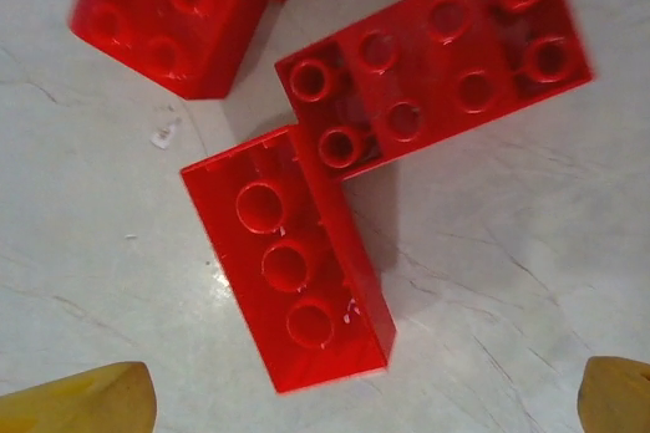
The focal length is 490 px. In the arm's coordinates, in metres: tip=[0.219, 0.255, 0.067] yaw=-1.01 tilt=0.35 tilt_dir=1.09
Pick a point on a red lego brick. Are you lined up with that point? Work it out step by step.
Red lego brick: pixel (162, 9)
Going straight down, the gripper lands at: (386, 325)
Offset right in the image ≈ -0.051 m
Offset up in the image ≈ 0.077 m
Image right, in the arm's axes = (cos(yaw), sin(yaw)) = (cos(-1.01), sin(-1.01)) = (0.532, -0.847)
Image up, in the arm's axes = (-sin(yaw), cos(yaw)) = (0.847, 0.532)
Move = offset right × image right + offset up × image up = -0.051 × (0.532, -0.847) + 0.077 × (0.847, 0.532) = (0.038, 0.084) m
Target = tip + move = (0.219, 0.255) + (0.038, 0.084) = (0.257, 0.339) m
Distance to move = √(0.038² + 0.084²) = 0.092 m
Lined up (within 0.02 m)? 0.092 ≥ 0.02, so no
